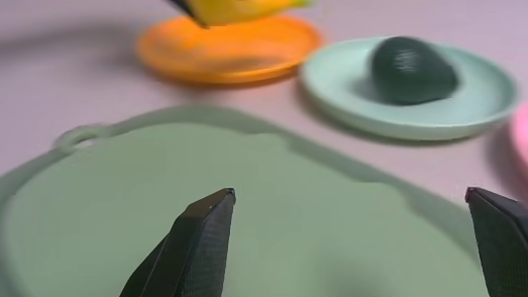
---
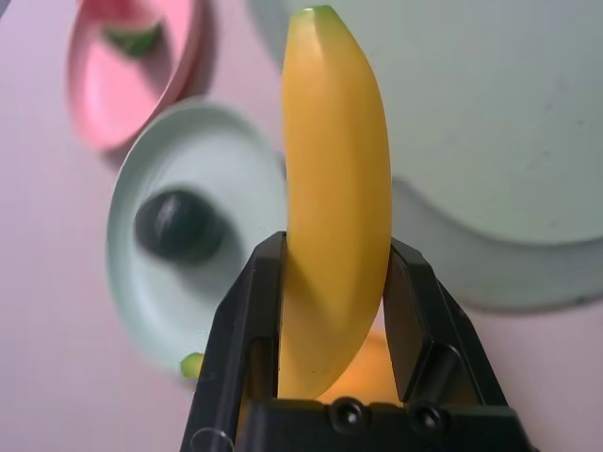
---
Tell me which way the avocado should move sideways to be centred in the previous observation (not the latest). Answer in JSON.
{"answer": "left"}
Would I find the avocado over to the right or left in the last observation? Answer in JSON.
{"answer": "left"}
